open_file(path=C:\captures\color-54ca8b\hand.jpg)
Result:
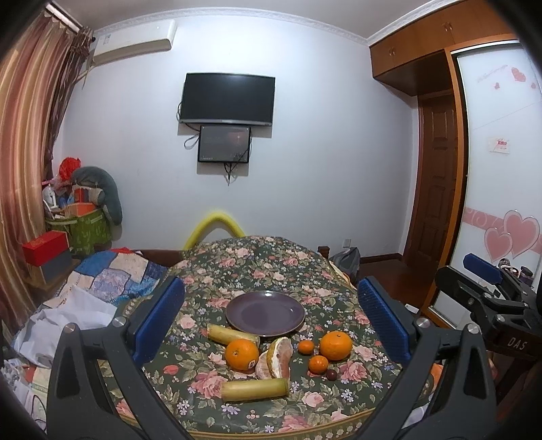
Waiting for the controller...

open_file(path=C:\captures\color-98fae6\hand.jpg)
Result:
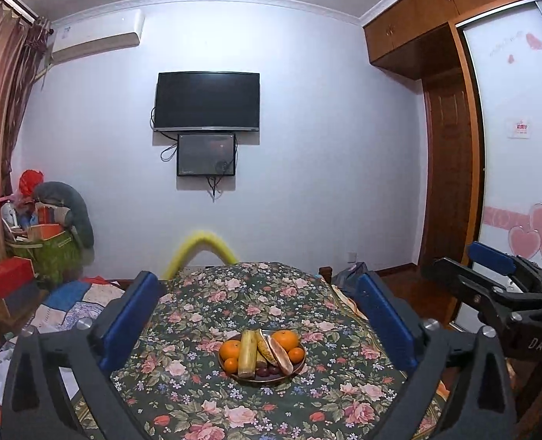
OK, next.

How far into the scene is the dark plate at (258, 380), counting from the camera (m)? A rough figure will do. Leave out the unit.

0.4

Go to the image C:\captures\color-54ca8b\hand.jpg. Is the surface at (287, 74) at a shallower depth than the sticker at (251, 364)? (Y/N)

N

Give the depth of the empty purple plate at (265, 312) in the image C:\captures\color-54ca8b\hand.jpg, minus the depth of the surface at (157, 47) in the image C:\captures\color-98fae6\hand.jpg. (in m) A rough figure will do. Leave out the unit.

-0.8

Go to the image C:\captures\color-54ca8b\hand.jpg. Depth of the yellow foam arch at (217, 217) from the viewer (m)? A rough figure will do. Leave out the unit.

1.6

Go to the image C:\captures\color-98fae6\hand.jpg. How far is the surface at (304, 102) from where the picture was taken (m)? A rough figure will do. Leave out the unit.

1.7

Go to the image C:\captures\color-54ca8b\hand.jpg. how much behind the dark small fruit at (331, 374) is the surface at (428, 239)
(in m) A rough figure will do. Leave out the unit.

1.5

